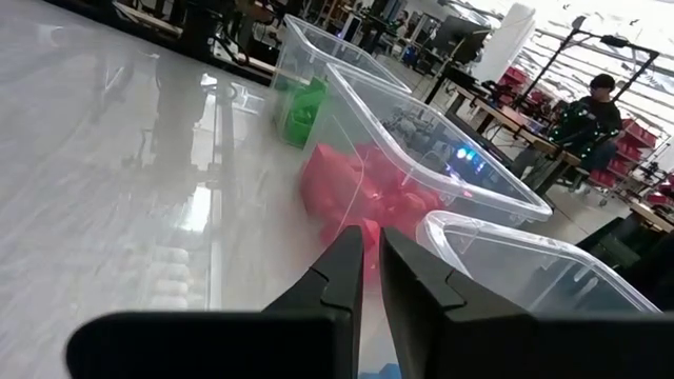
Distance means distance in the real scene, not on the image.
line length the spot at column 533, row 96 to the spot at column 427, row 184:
176 inches
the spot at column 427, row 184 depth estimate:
10 inches
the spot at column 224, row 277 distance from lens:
11 inches
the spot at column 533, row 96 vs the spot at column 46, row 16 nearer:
the spot at column 46, row 16
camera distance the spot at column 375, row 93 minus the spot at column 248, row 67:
-9 inches
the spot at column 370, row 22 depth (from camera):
191 inches
